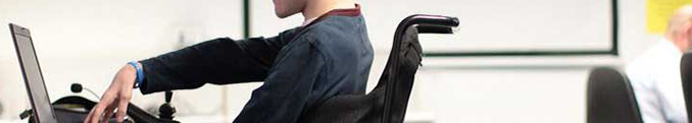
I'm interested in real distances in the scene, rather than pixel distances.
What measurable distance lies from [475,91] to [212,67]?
3.64m

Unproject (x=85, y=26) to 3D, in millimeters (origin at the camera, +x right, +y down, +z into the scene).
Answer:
(-1144, -153, 5626)

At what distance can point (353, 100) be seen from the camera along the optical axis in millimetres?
1991

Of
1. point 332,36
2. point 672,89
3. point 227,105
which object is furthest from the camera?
point 227,105

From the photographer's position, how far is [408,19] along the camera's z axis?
6.57ft

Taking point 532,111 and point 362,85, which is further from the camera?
point 532,111

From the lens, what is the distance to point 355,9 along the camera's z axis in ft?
6.91

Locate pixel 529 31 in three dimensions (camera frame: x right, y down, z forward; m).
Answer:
(0.84, -0.14, 5.77)

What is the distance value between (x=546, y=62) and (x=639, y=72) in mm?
2168

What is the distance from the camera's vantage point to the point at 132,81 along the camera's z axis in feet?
6.58

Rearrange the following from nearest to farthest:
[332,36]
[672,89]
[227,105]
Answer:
1. [332,36]
2. [672,89]
3. [227,105]

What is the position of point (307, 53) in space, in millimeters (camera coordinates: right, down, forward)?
(-58, -12, 1941)

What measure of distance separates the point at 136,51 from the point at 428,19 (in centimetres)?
377

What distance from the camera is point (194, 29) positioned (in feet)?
18.4

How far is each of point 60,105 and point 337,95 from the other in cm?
74

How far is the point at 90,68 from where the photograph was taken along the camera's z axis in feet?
18.4

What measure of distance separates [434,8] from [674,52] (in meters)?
1.57

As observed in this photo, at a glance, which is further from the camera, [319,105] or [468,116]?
[468,116]

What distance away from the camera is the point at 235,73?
7.18ft

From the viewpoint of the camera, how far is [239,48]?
2.18 m

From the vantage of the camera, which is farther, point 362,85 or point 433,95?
point 433,95

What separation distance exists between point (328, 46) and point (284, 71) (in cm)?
8

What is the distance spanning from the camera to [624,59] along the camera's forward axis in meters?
5.75
